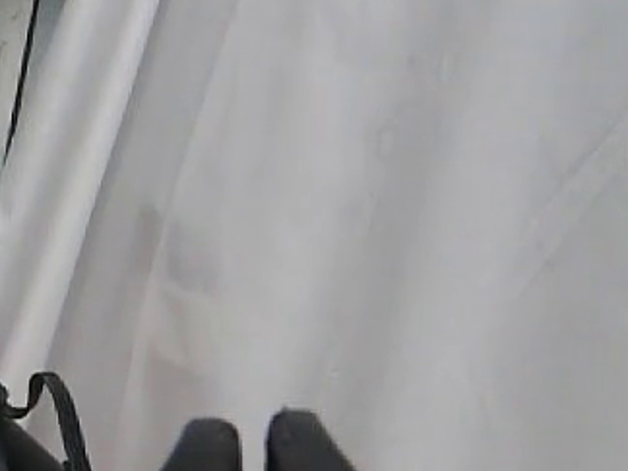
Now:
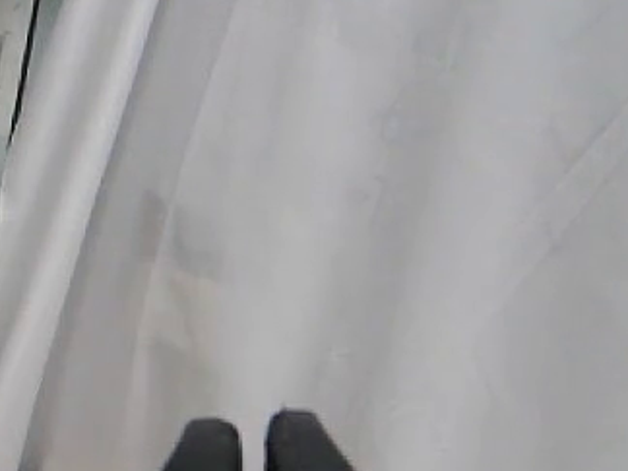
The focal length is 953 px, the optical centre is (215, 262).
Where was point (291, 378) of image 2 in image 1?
[287, 392]
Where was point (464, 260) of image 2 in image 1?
[458, 275]
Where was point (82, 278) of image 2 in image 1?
[78, 290]
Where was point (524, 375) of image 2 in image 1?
[518, 389]
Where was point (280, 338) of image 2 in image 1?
[275, 351]
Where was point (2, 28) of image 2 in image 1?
[0, 39]
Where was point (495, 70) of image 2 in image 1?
[489, 86]
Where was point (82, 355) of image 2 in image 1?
[77, 368]
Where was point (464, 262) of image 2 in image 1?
[458, 277]
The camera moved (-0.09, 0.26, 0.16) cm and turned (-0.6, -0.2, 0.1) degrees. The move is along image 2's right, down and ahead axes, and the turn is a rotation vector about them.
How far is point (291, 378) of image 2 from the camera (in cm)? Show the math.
Match in image 1: (287, 392)
Lens distortion: small
With the camera's turn undone = (287, 392) rotated by (0.6, 0.2, -0.1) degrees = (290, 382)
Disparity in y = 382 - 378 = 4 px, too small to triangulate
Depth ≈ 84.2 cm
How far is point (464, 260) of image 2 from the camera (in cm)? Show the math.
Match in image 1: (458, 275)
Lens distortion: small
With the camera's turn undone = (458, 275) rotated by (0.6, 0.2, -0.1) degrees = (462, 265)
Disparity in y = 265 - 260 = 5 px, too small to triangulate
Depth ≈ 75.4 cm
